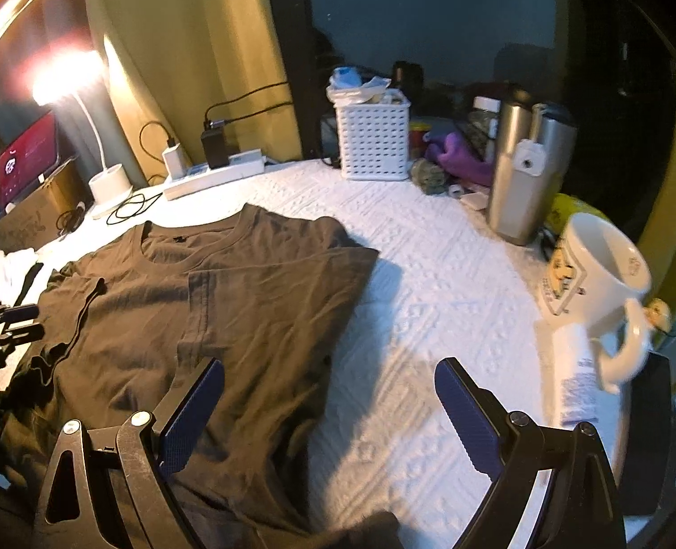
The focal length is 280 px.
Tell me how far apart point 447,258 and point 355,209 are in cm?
12.8

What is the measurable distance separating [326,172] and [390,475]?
1.317ft

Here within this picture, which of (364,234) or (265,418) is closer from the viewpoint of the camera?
(265,418)

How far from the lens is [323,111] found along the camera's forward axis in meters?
0.386

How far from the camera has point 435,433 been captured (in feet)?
0.473

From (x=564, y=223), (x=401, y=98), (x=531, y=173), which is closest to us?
(x=531, y=173)

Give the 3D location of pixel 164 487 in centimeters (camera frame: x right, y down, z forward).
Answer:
(-4.0, 4.8, 3.9)

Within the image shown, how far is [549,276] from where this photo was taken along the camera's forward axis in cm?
18.9

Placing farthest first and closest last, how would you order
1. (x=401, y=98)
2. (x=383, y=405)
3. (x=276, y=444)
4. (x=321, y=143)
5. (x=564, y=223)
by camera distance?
(x=321, y=143) > (x=401, y=98) > (x=564, y=223) > (x=383, y=405) > (x=276, y=444)

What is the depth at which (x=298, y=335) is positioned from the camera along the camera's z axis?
18.3cm

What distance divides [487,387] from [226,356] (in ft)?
0.622

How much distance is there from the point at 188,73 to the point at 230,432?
1.688 feet

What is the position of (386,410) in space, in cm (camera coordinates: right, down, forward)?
(3.1, 8.6, 16.0)

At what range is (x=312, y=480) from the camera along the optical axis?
12.9cm

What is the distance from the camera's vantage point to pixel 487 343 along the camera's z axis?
18.5cm

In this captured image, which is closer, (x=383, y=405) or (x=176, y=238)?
(x=383, y=405)

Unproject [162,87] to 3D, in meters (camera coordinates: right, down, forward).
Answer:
(-0.297, -0.326, 0.320)

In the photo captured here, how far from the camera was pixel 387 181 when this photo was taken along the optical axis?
14.78 inches

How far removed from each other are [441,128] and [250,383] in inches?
19.35

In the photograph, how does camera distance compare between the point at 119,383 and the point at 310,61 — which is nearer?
the point at 119,383

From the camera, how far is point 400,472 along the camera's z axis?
0.423 feet

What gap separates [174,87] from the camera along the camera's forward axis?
0.331 metres

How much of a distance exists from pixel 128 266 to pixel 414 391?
1.145 ft
